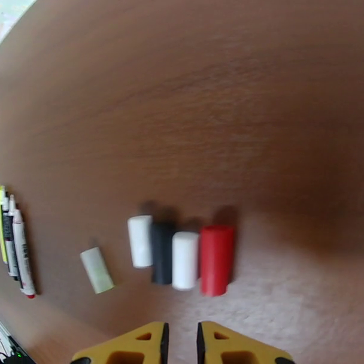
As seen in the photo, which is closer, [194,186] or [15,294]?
[194,186]

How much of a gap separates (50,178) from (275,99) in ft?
0.710

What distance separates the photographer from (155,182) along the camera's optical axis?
0.163 metres

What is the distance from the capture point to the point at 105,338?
209 millimetres

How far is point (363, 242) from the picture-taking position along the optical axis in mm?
101

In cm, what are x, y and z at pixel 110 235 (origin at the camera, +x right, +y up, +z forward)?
(-5.6, -4.1, 18.9)

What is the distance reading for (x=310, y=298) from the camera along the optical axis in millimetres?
116

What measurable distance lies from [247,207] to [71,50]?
0.226 m

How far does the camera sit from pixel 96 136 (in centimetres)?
19.1

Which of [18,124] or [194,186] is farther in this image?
[18,124]

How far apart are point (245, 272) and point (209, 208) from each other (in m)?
0.043

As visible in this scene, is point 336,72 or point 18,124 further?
point 18,124

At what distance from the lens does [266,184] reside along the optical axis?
12.8 centimetres

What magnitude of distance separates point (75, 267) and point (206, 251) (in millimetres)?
152

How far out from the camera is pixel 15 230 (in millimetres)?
262

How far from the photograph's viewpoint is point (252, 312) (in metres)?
0.134

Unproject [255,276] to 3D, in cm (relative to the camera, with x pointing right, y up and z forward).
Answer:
(4.2, -5.4, 13.3)

